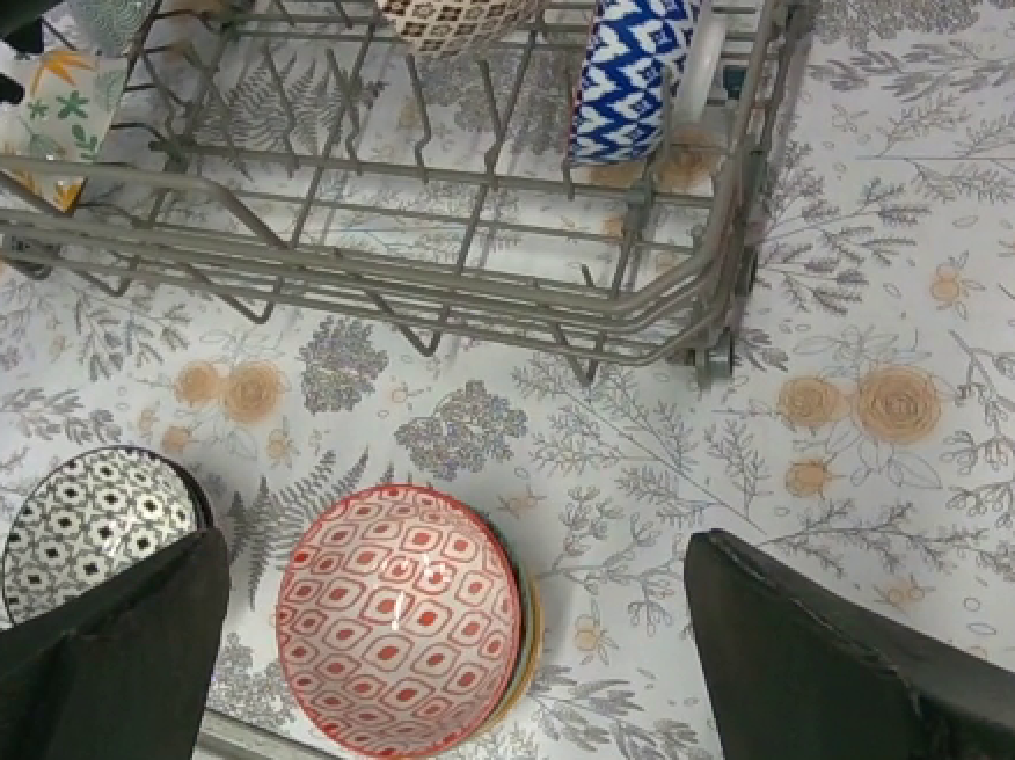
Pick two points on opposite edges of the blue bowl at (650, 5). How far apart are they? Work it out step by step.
True span: about 4.4 cm
Edge pixels: (589, 37), (681, 67)
Span in pixels = sqrt((681 - 589)^2 + (67 - 37)^2) = 97 px
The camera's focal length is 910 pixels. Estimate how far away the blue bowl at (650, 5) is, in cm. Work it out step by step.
Depth = focal length * true span / span in pixels = 910 * 4.4 / 97 = 41.3 cm
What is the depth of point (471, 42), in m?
0.354
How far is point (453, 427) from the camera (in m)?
0.507
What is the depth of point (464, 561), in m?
0.428
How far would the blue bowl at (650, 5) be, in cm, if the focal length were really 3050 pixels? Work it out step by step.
Depth = focal length * true span / span in pixels = 3050 * 4.4 / 97 = 138.4 cm
